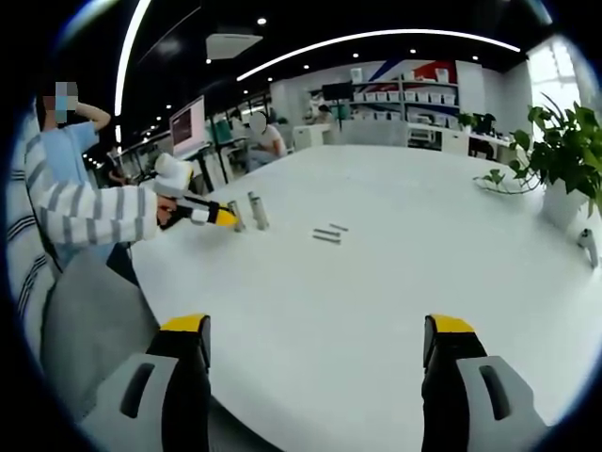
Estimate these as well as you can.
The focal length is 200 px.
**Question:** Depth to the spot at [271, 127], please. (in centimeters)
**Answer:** Around 225.0 cm

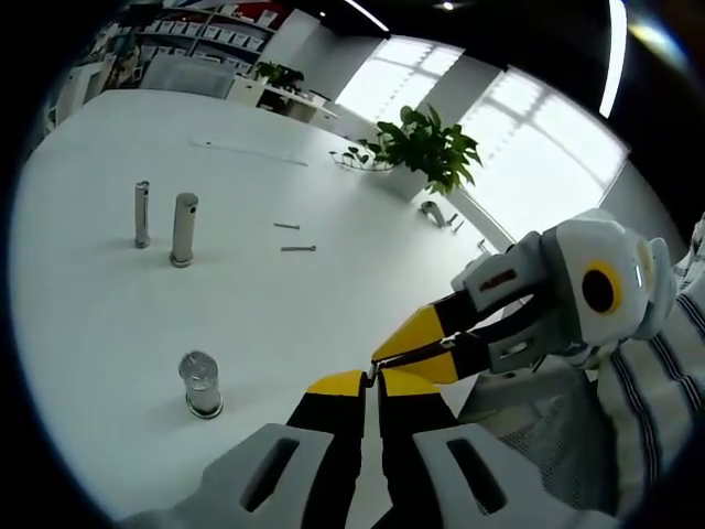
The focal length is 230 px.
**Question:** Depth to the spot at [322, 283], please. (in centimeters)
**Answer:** Around 26.4 cm

